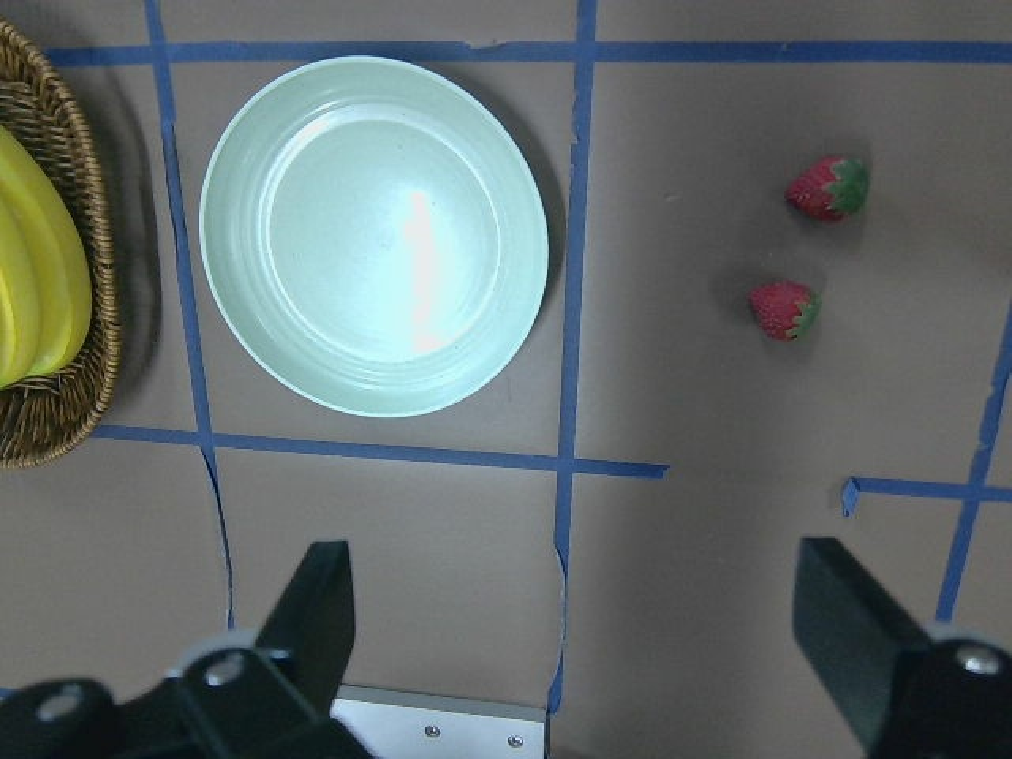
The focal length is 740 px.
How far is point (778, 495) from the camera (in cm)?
44.4
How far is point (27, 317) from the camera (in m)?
0.399
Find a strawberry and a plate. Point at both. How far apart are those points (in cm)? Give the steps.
Strawberry: pixel (785, 307), depth ≈ 38.3 cm
Plate: pixel (373, 237), depth ≈ 42.0 cm
Gap across the image ≈ 22.4 cm
Depth gap = 42.0 − 38.3 = 3.7 cm
Distance = √(gap across the image² + depth gap²) = √(22.4² + 3.7²) = 22.7 cm
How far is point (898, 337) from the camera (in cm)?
40.6
